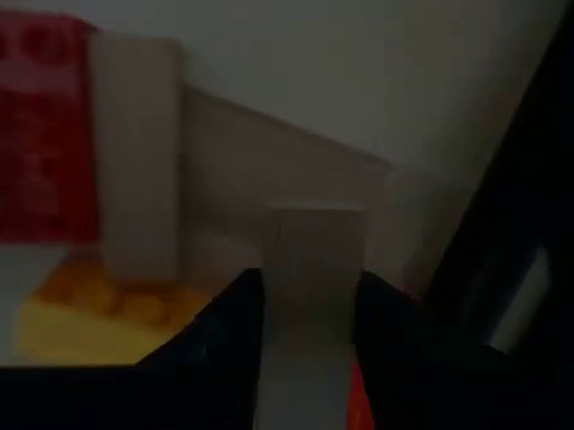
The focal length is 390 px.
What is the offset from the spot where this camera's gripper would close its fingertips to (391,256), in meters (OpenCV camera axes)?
(0.033, -0.003, 0.040)

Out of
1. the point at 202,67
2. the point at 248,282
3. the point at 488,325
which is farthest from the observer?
the point at 488,325

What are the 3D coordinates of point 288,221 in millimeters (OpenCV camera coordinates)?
(0, 2, 104)

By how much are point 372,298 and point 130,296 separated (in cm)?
7.5

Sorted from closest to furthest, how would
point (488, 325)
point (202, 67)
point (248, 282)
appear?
point (248, 282), point (202, 67), point (488, 325)

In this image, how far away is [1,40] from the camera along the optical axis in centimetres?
9.5

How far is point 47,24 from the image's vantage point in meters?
0.096

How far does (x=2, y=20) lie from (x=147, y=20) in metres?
0.038

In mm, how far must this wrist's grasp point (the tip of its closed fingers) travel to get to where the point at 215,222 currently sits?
44

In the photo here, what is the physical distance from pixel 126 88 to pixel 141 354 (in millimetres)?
77

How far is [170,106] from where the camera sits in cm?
11.2

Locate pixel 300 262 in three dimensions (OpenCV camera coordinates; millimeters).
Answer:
(4, 13, 106)

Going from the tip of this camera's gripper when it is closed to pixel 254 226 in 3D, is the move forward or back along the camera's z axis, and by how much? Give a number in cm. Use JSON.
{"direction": "forward", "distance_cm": 2.9}

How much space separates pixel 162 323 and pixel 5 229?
5.2 centimetres

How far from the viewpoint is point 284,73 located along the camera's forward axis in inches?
4.96

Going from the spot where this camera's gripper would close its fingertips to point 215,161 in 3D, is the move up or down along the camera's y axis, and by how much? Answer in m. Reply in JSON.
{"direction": "up", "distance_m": 0.037}

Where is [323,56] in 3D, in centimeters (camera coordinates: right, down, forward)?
(1.2, -5.1, 12.6)

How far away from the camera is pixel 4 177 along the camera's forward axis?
0.102m

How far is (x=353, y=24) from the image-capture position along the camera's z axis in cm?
12.5

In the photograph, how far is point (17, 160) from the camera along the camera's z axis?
0.102m

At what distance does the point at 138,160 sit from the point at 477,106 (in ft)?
0.379

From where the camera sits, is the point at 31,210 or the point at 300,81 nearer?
the point at 31,210

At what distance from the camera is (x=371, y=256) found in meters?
0.149

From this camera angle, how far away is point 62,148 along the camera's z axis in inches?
4.10

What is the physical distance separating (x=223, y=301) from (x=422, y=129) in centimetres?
9.5

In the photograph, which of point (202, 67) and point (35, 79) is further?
point (202, 67)

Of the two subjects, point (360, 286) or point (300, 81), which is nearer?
point (360, 286)
